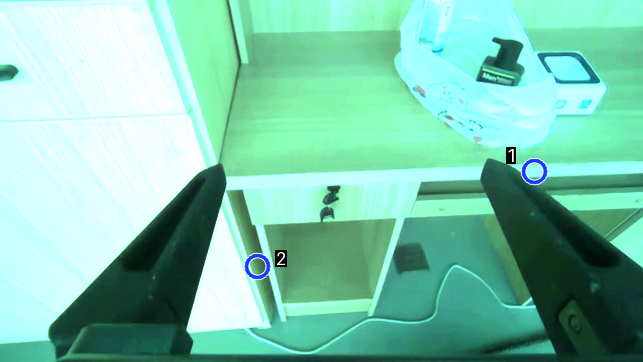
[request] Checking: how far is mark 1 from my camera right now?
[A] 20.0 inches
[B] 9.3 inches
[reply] A
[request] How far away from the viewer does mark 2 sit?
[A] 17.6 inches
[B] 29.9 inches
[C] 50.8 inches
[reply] B
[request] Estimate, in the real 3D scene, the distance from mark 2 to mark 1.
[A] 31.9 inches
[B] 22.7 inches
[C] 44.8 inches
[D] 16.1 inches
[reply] B
